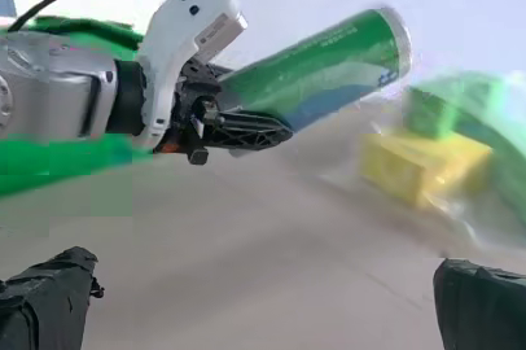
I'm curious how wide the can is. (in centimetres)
5.8
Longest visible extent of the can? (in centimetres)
13.2
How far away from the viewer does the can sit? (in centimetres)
37.0
